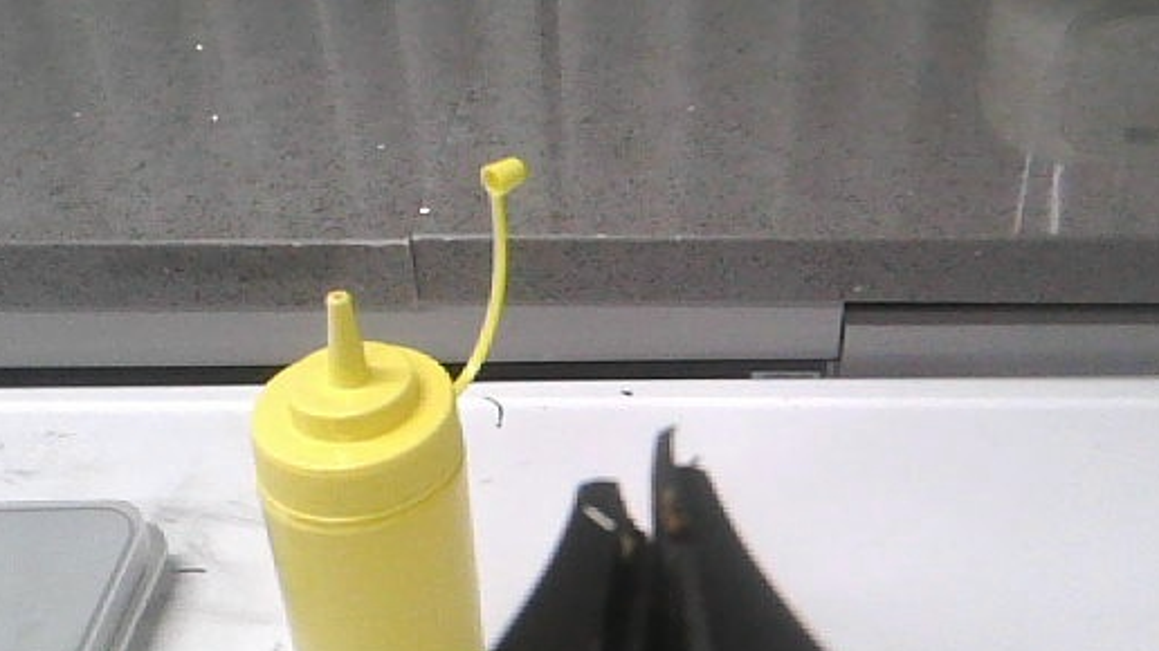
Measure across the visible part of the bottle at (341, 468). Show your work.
Actual size ≈ 6.2 cm
Edges: (256, 460), (466, 480)
Size in the image = sqrt((466 - 256)^2 + (480 - 460)^2) = 211 px
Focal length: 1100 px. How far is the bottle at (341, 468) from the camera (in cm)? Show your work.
Depth = focal length * actual size / size in the image = 1100 * 6.2 / 211 = 32.3 cm
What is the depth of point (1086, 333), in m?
0.61
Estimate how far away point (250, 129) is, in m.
0.68
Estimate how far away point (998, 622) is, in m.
0.47
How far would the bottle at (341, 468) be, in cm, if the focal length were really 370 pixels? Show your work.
Depth = focal length * actual size / size in the image = 370 * 6.2 / 211 = 10.9 cm
